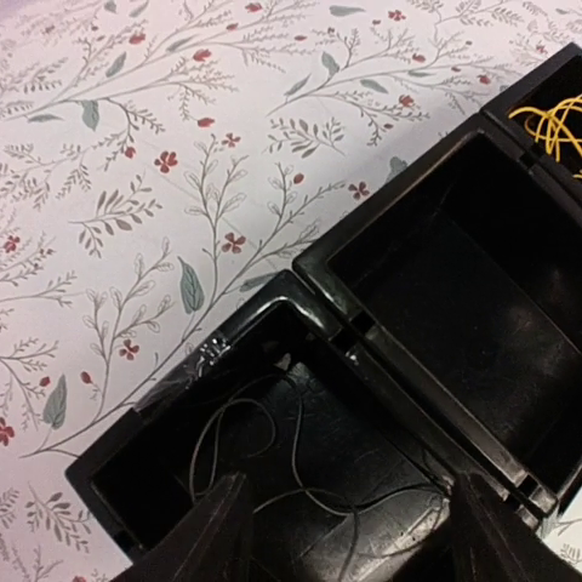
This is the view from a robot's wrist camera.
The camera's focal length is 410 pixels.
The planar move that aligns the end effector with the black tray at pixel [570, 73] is 14.1 cm to the right and 11.7 cm up.
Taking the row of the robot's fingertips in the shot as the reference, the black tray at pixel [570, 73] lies above it.
